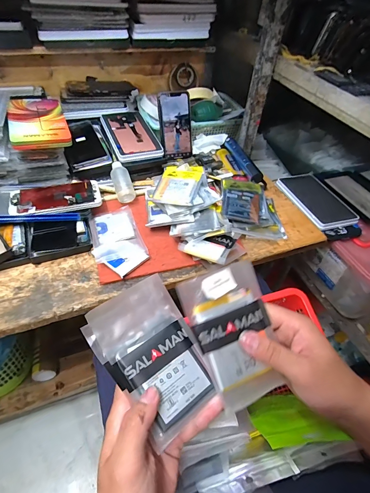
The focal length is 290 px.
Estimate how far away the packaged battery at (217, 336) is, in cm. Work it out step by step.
Edges: (212, 271), (259, 399)
Physical size parallel to the image plane: about 13.5 cm
Size in pixels = sqrt((259 - 212)^2 + (399 - 271)^2) = 136 px
Distance from the camera = focal length * physical size / size in pixels = 290 * 13.5 / 136 = 28.8 cm
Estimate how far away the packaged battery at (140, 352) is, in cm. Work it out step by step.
Edges: (113, 297), (187, 423)
Physical size parallel to the image plane: about 14.0 cm
Size in pixels = sqrt((187 - 113)^2 + (423 - 297)^2) = 146 px
Distance from the camera = focal length * physical size / size in pixels = 290 * 14.0 / 146 = 27.8 cm
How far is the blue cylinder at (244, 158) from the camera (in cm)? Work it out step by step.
Edges: (227, 138), (264, 183)
Physical size parallel to the image plane: about 14.0 cm
Size in pixels = sqrt((264 - 227)^2 + (183 - 138)^2) = 58 px
Distance from the camera = focal length * physical size / size in pixels = 290 * 14.0 / 58 = 70.0 cm
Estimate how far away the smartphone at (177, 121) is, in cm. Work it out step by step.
Edges: (172, 92), (177, 158)
Physical size parallel to the image plane: about 15.8 cm
Size in pixels = sqrt((177 - 172)^2 + (158 - 92)^2) = 66 px
Distance from the camera = focal length * physical size / size in pixels = 290 * 15.8 / 66 = 69.4 cm
